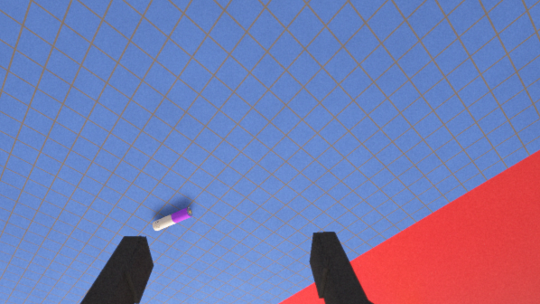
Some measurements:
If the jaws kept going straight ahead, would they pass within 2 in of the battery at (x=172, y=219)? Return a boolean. False
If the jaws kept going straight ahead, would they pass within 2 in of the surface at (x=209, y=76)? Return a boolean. False
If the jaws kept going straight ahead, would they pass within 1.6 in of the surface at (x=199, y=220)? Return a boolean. False
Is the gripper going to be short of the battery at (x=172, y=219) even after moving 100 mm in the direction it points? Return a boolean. True
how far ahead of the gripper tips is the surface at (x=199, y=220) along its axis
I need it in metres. 0.132 m
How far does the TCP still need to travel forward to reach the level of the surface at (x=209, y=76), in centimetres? 11.3 cm
